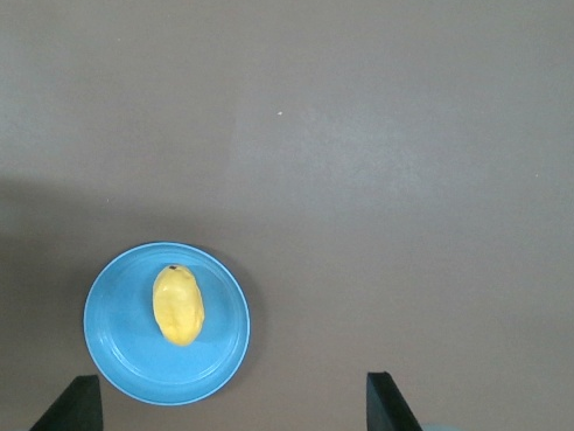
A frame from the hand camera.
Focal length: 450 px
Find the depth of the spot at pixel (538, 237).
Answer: Roughly 55.2 cm
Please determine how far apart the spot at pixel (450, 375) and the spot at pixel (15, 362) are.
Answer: Roughly 53.9 cm
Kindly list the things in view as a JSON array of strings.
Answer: ["blue plate", "yellow fruit-like object", "grey-brown surface", "dark gripper fingers", "partly visible light blue item at the bottom edge"]
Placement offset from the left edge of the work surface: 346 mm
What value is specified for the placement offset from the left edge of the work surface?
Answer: The specified placement offset is 346 mm.
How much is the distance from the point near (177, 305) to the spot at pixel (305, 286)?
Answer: Roughly 15.5 cm
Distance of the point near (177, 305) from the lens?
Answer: Roughly 47.9 cm
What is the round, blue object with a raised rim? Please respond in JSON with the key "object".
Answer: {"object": "plate"}
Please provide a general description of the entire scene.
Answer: A round blue plate holding a yellow, fruit-like object rests on a plain grey-brown surface. Two dark gripper fingers are visible at the lower edge of the view, and most of the surface is otherwise empty.
